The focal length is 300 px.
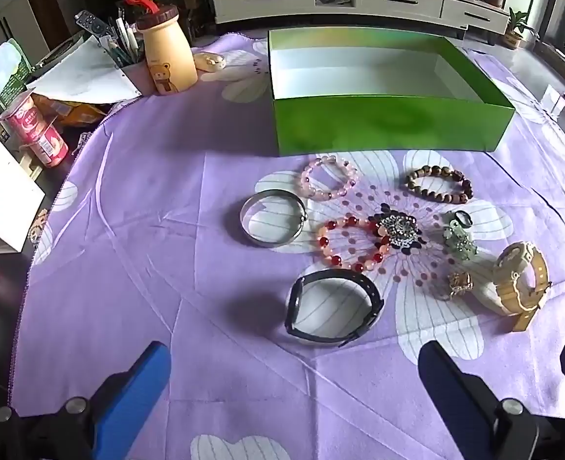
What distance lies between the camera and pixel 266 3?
141.5 cm

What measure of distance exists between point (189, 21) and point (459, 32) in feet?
5.808

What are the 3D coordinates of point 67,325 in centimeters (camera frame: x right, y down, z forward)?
(-21.1, 8.7, 22.6)

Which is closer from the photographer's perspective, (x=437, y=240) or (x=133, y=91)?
(x=437, y=240)

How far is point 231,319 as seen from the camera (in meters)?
0.223

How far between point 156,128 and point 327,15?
172.9 centimetres

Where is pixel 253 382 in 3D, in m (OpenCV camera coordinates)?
(-0.022, 0.108, 0.195)

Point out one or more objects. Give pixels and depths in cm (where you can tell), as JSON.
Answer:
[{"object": "red bead bracelet", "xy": [354, 243]}, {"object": "black brooch", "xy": [401, 231], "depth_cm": 25.2}, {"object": "empty green box", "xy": [391, 125], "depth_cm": 28.0}, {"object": "bear bottle", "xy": [166, 54], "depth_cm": 36.2}, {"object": "cream watch", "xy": [519, 284]}, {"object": "silver bangle", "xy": [274, 217]}]

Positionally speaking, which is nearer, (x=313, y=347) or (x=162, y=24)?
(x=313, y=347)

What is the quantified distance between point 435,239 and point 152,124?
377mm

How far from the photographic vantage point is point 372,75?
40.0 cm

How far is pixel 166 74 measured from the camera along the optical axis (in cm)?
38.7

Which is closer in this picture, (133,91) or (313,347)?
(313,347)

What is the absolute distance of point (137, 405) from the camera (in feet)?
0.245

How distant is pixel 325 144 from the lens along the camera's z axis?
0.991ft

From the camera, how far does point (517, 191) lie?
27.2 centimetres

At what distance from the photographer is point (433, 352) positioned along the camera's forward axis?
0.290 feet
